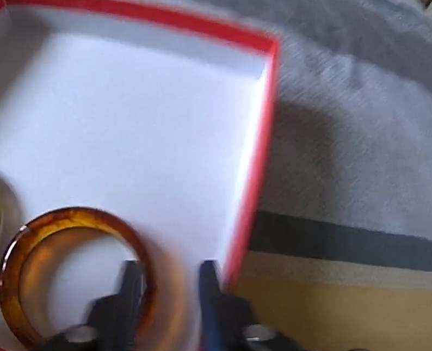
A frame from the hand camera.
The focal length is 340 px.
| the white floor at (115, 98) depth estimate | 200mm |
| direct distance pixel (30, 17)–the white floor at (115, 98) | 99mm |
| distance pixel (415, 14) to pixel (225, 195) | 558mm |
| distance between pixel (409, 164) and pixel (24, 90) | 291mm |
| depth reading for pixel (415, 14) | 478mm |
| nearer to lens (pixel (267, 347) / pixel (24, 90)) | pixel (267, 347) |
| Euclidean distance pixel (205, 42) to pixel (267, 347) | 184mm |
